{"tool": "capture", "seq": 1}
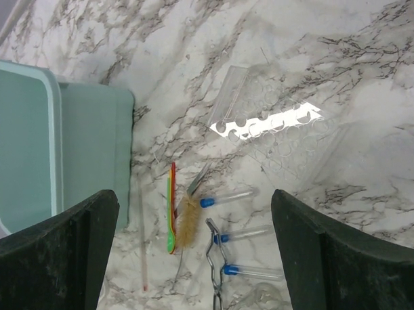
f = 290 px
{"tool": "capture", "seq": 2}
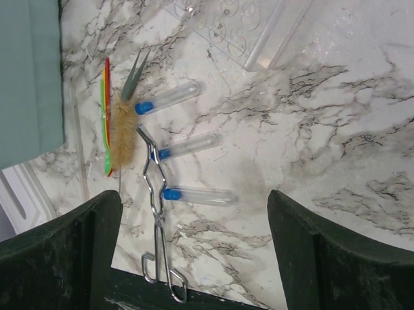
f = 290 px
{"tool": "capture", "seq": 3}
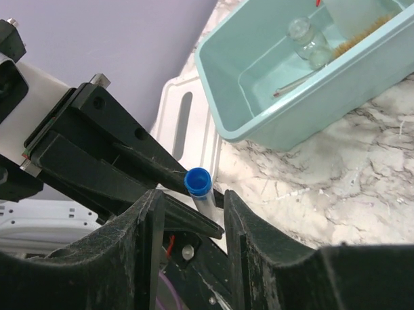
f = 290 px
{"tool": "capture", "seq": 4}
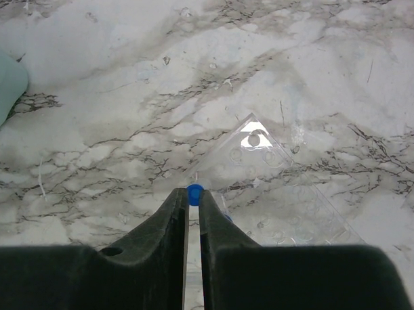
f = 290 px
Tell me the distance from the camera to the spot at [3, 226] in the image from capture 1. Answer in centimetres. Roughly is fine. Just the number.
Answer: 50
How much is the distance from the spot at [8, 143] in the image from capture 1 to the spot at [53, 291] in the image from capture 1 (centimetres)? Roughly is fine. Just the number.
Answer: 50
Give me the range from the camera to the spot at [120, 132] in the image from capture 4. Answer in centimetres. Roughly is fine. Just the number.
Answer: 26
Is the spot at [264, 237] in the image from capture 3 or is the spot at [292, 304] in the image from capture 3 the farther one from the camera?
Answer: spot at [264, 237] in the image from capture 3
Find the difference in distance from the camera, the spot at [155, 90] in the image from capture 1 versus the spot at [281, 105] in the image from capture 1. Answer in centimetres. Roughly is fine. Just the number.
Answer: 11
